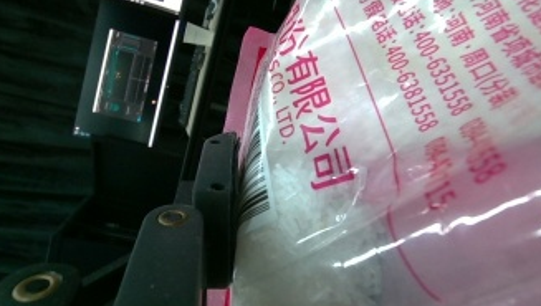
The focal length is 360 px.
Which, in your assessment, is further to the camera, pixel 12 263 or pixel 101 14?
pixel 12 263

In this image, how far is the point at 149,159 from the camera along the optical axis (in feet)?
5.067

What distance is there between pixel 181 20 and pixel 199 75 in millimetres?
403

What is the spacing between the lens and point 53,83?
1853mm

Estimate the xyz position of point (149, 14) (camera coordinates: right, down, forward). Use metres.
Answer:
(-0.507, -0.581, 1.491)

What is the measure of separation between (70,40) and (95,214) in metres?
0.937

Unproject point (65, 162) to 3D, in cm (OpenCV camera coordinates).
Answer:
(-111.2, 5.4, 187.6)

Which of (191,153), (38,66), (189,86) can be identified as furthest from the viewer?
(38,66)

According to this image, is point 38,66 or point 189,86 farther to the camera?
point 38,66

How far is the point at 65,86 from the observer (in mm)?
1861

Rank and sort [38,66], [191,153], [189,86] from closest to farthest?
[191,153], [189,86], [38,66]

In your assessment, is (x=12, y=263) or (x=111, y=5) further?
(x=12, y=263)

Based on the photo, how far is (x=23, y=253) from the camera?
6.194 ft

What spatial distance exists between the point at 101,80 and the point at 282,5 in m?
0.958

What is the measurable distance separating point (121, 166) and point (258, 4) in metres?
1.058

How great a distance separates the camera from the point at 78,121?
1474 mm

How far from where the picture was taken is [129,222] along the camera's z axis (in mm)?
1673

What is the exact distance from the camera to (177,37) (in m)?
1.503

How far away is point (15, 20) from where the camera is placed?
71.14 inches

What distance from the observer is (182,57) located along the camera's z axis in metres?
1.515

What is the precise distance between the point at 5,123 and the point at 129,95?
0.888 metres

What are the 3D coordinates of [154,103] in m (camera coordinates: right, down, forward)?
(-0.497, -0.212, 1.517)

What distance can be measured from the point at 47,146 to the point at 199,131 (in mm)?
1198
